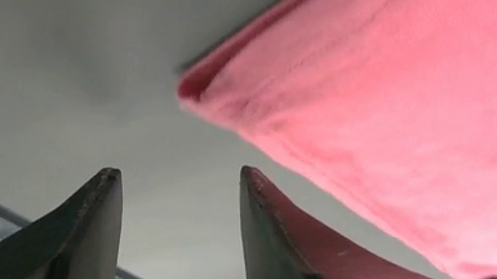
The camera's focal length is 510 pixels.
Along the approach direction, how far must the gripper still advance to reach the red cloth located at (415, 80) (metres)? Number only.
0.021
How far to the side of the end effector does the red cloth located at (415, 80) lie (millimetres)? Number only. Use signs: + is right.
+69
